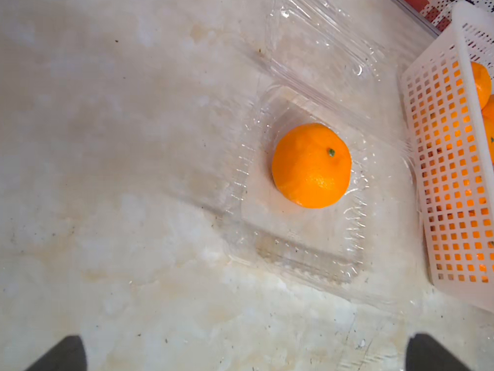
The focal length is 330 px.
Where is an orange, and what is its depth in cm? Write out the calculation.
Pixel: (313, 156)
Edge pixels: (282, 137), (341, 196)
Size in pixels = sqrt((341 - 282)**2 + (196 - 137)**2) = 83 px
True size ~ 7.2 cm
Depth = focal length * true size / size in pixels = 330 * 7.2 / 83 = 28.6 cm
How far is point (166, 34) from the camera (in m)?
0.299
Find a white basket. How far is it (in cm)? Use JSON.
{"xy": [457, 129], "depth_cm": 36.8}
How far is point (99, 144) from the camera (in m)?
0.249
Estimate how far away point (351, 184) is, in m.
0.374
